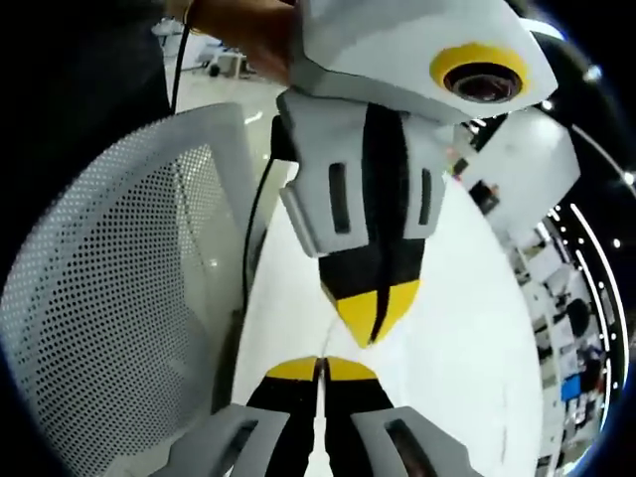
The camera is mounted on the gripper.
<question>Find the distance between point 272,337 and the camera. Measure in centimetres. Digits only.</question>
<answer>19.6</answer>
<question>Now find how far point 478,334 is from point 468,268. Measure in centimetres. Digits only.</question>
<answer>20.9</answer>
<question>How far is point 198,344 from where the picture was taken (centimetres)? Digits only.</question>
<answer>16.2</answer>
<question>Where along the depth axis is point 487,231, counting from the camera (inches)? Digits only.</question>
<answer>35.9</answer>
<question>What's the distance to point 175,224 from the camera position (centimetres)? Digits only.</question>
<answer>14.2</answer>
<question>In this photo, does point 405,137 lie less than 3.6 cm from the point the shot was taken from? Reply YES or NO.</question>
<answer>NO</answer>
